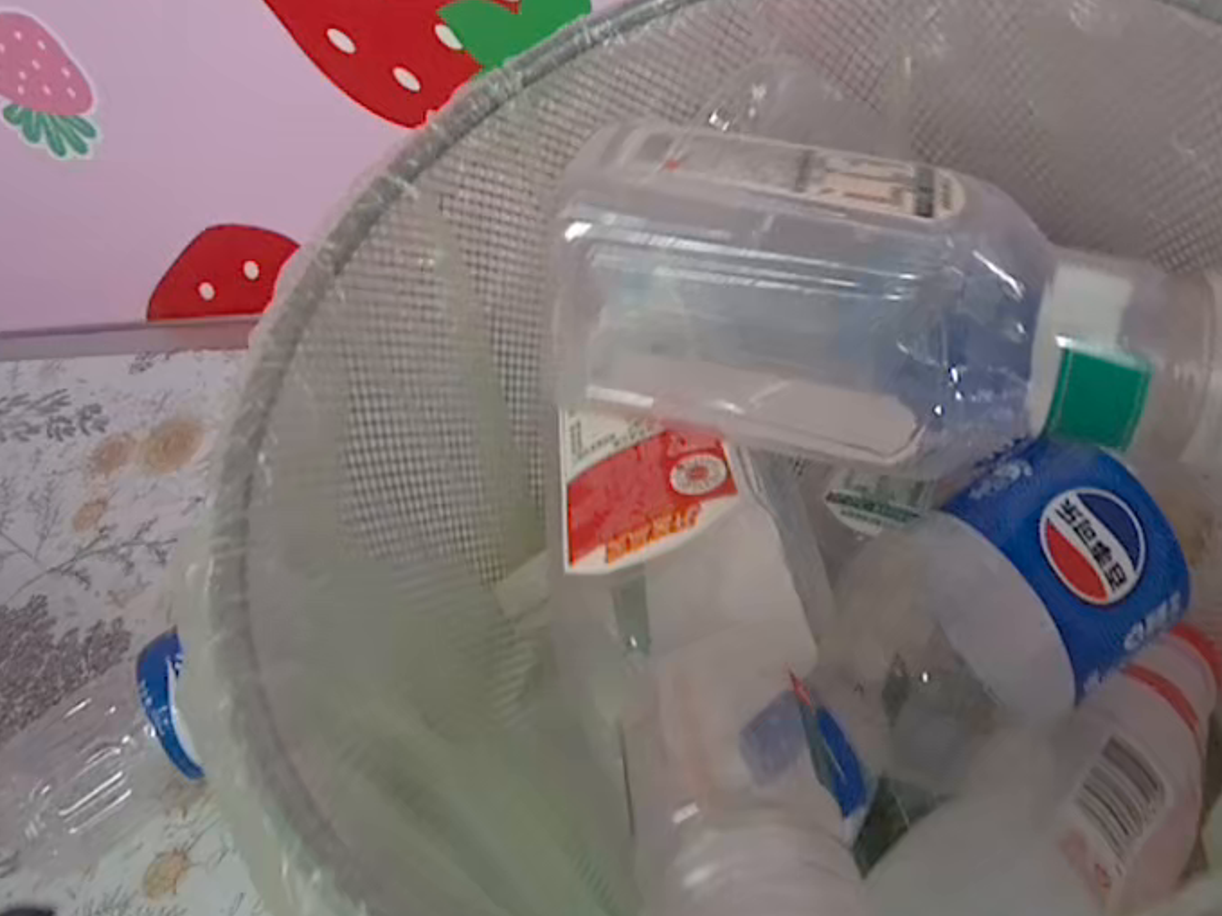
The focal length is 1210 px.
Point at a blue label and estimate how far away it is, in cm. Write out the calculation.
Location: (1059, 508)
Edges: (1030, 585), (1151, 497)
Apparent size = √((1151 − 1030)² + (585 − 497)²) = 150 px
Actual size ≈ 3.7 cm
Depth = focal length × actual size / apparent size = 1210 × 3.7 / 150 = 29.8 cm
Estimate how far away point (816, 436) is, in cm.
27.2
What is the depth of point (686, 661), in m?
0.246
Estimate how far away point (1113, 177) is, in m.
0.321
